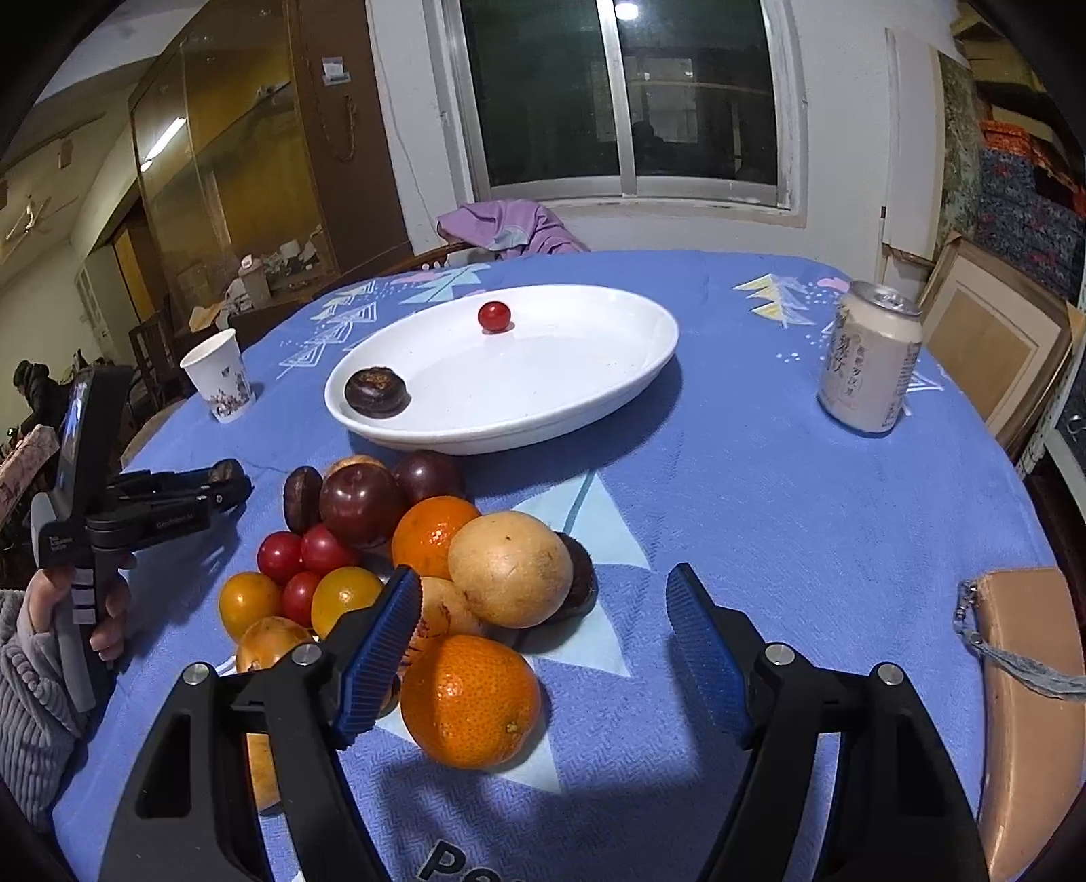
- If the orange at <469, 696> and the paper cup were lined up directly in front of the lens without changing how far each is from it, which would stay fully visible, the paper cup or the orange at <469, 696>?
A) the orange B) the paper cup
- A) the orange
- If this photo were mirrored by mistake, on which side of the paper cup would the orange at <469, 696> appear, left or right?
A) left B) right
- A) left
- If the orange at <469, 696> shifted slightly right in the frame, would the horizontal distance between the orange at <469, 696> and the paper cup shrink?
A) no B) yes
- A) no
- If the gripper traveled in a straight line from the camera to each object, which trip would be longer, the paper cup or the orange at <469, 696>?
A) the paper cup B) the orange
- A) the paper cup
